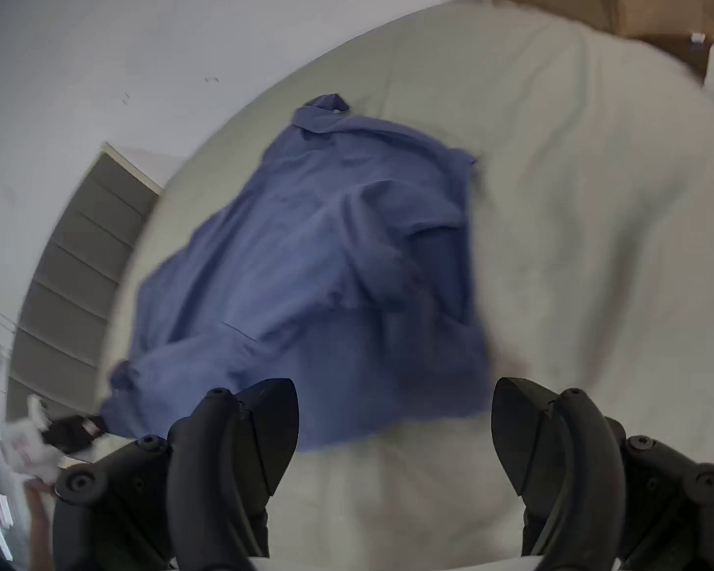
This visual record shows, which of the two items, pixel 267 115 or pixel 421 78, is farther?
pixel 267 115

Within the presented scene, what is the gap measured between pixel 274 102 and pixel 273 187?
0.45 meters

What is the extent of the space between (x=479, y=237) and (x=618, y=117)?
18.4cm

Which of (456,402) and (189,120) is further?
(189,120)

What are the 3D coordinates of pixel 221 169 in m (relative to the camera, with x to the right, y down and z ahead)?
(-0.302, -0.243, 0.532)

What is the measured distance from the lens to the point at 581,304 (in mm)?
119

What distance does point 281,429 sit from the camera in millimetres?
98

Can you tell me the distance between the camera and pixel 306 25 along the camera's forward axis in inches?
23.04

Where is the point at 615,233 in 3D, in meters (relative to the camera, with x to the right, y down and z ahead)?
(0.157, -0.029, 0.117)

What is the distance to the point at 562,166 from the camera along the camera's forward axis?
0.15m

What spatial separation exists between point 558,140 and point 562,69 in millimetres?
142

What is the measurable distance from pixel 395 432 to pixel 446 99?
318mm

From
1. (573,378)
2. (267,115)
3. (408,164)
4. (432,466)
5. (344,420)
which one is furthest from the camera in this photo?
(267,115)

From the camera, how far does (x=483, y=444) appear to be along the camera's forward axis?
121mm

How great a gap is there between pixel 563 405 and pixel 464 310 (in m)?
0.09

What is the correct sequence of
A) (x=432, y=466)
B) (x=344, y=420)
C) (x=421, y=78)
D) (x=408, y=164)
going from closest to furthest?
1. (x=432, y=466)
2. (x=344, y=420)
3. (x=408, y=164)
4. (x=421, y=78)

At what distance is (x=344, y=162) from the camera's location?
0.27 m

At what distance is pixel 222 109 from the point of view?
806 mm

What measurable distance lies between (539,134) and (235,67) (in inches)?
37.90

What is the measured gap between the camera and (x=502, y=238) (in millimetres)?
159

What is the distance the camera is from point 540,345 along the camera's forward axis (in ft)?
0.41

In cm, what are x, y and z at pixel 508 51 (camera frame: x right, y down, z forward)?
(19.4, -31.4, 24.2)

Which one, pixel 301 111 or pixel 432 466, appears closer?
pixel 432 466
